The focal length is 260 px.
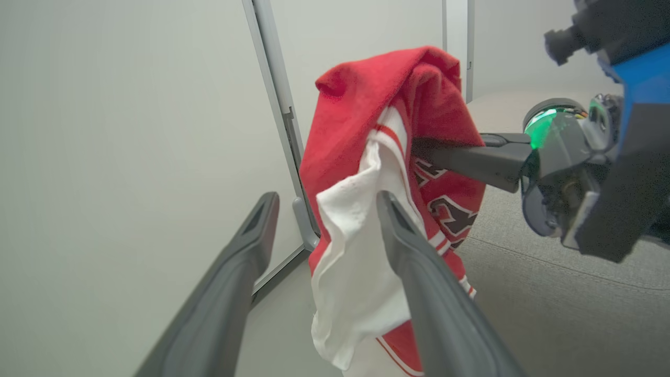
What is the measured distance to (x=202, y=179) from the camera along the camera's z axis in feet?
1.85

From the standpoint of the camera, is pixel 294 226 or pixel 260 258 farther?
pixel 294 226

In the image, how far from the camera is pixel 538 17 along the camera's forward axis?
101.8 centimetres

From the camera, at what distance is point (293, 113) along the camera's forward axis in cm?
72.8

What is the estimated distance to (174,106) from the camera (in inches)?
19.68

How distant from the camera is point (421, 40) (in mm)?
1174

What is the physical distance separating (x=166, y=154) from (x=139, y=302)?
1.003ft

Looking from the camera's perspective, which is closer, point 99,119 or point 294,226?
point 99,119

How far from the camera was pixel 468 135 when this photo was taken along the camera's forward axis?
16.0cm

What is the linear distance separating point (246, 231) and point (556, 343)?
0.42 m

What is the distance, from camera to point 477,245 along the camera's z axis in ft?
1.19

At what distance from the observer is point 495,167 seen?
0.492 ft

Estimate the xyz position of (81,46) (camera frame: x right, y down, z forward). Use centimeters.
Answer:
(-40.2, -21.2, 38.4)

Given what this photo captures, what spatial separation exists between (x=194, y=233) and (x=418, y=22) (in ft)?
3.99

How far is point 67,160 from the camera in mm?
394

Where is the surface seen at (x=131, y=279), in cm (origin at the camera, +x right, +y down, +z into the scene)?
(-39.9, 19.5, 48.5)

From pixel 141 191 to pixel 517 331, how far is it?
26.02 inches

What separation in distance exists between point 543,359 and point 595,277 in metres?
0.14

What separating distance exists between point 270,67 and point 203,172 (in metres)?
0.32

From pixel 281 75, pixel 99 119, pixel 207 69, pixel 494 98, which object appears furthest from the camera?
pixel 494 98

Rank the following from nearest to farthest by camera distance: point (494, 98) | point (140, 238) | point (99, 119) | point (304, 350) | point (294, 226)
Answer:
point (99, 119) → point (140, 238) → point (304, 350) → point (294, 226) → point (494, 98)

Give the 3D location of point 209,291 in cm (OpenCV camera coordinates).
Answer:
(-3.1, 2.8, 6.3)

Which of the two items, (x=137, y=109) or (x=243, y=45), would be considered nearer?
(x=137, y=109)
